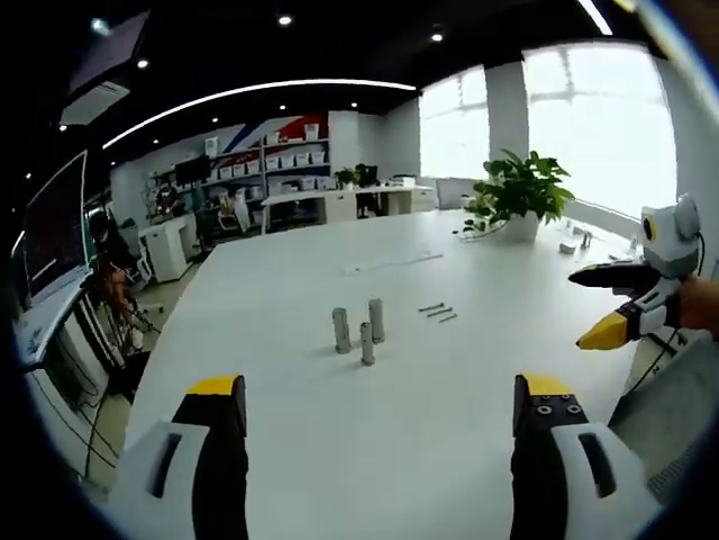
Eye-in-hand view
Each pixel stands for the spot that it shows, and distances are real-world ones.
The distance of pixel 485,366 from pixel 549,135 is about 9.2 ft.
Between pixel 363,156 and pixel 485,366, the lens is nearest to pixel 485,366.
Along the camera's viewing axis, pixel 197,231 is 9.8 ft out.
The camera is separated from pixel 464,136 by 10.0 ft.
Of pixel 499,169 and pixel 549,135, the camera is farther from pixel 549,135.
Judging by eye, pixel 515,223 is 2.6 ft from the camera.
